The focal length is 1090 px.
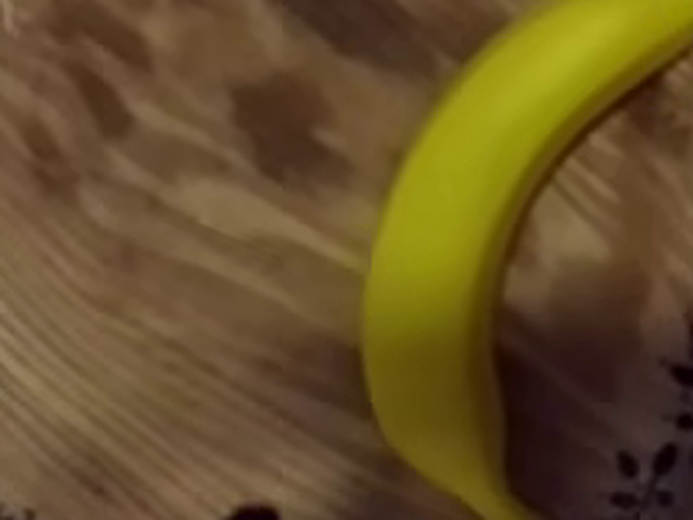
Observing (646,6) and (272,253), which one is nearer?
(646,6)

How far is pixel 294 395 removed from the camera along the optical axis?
32.6 centimetres

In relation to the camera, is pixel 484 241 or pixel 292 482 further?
pixel 292 482

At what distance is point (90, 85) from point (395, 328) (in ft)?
0.432

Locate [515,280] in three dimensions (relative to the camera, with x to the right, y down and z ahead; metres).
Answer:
(0.046, 0.006, 0.295)

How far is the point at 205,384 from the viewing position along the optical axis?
0.334 meters

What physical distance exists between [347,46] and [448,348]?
92mm

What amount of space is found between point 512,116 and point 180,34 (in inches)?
4.45

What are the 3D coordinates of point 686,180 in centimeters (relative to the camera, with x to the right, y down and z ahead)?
(8.9, -2.1, 27.5)

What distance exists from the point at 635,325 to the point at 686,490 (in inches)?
1.90

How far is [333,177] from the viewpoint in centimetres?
31.2

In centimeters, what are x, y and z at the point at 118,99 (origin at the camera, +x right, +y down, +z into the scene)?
(-7.2, -5.0, 33.2)

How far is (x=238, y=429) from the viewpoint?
33.2cm

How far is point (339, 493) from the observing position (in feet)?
1.066

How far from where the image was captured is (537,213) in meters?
0.291

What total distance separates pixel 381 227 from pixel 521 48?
0.059 meters

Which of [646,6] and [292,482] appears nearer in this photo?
[646,6]

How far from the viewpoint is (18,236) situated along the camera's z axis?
1.147 feet

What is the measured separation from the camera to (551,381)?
294 mm

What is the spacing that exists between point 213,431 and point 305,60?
118mm

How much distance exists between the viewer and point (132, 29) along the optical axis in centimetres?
32.9
